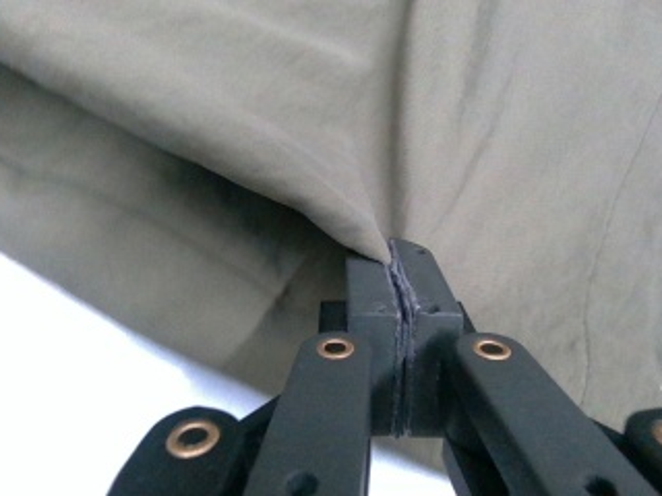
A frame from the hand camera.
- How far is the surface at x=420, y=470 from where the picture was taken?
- Roughly 0.094 meters.
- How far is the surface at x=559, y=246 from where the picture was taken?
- Roughly 0.145 meters.
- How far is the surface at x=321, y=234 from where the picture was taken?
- Roughly 0.119 meters.
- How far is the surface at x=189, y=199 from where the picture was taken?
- Roughly 0.115 meters.
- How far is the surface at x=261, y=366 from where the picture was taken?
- Roughly 0.096 meters.
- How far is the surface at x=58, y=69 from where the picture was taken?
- Roughly 0.102 meters.
